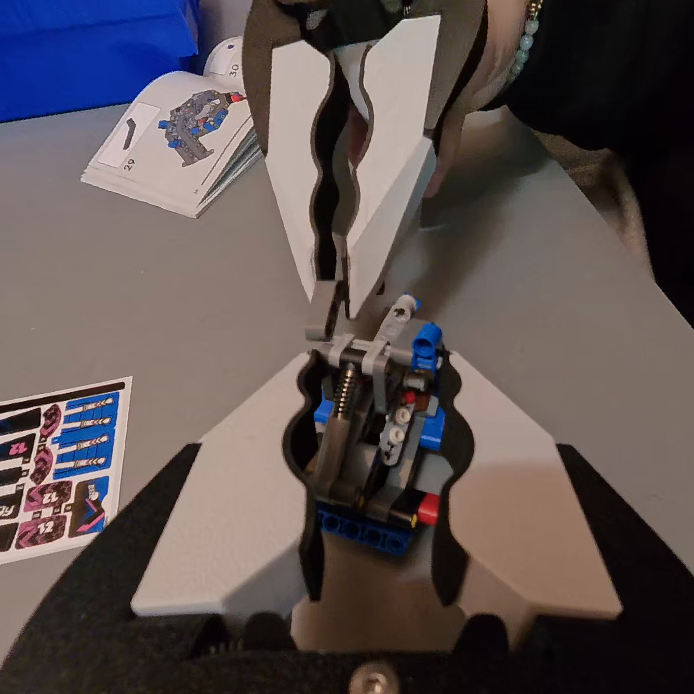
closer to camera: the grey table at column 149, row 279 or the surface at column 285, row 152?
Should be the surface at column 285, row 152.
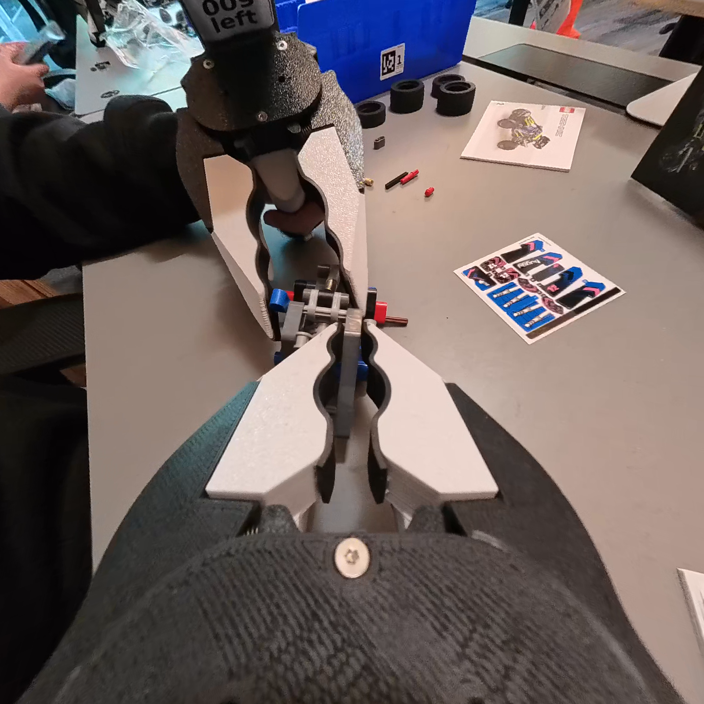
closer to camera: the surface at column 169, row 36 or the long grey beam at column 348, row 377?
Should be the long grey beam at column 348, row 377.
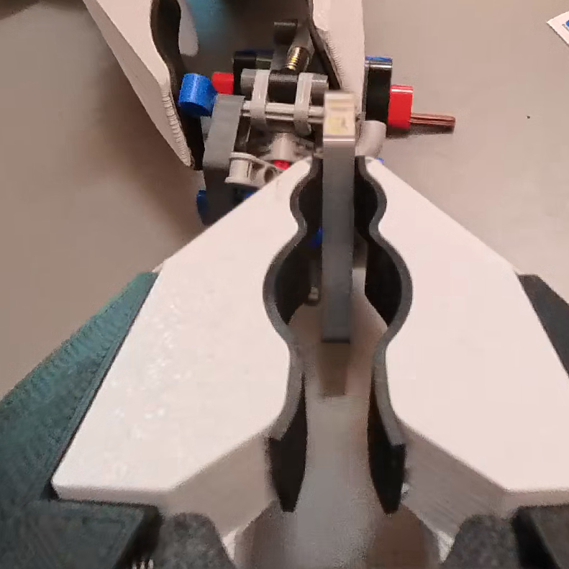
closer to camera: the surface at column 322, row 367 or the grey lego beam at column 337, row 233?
Should be the grey lego beam at column 337, row 233.
